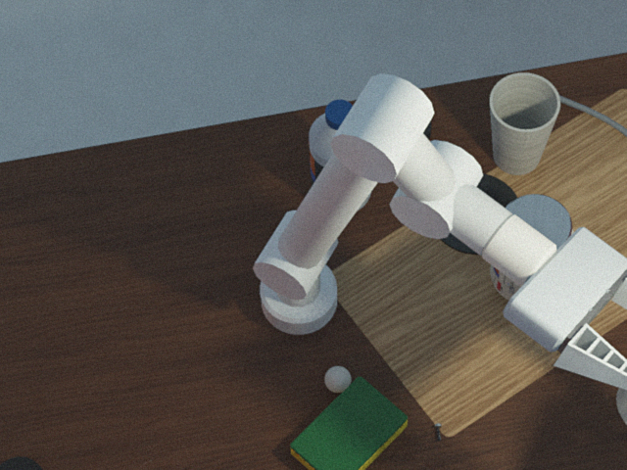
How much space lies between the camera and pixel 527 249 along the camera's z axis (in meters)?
1.49

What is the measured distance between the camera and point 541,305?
1457 millimetres

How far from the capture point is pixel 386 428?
1687mm

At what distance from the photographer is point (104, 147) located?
1885 mm

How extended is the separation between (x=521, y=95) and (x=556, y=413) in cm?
35.3

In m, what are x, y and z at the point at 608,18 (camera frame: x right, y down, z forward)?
(0.525, -0.386, 2.942)

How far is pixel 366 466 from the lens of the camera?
1689mm

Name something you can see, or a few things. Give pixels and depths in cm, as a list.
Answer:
- sponge (350, 430): 168.7 cm
- cup (521, 112): 183.7 cm

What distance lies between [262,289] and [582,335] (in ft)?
1.36

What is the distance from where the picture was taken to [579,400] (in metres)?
1.72

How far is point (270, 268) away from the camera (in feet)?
5.45

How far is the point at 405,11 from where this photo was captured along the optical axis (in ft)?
9.71

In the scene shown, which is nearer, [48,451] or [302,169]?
[48,451]

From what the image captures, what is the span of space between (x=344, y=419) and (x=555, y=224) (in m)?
0.29

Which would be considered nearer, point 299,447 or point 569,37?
point 299,447

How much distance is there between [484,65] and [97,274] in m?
1.26

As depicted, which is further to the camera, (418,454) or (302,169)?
(302,169)

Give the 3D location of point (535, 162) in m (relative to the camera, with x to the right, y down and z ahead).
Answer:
(0.246, -0.081, 1.834)
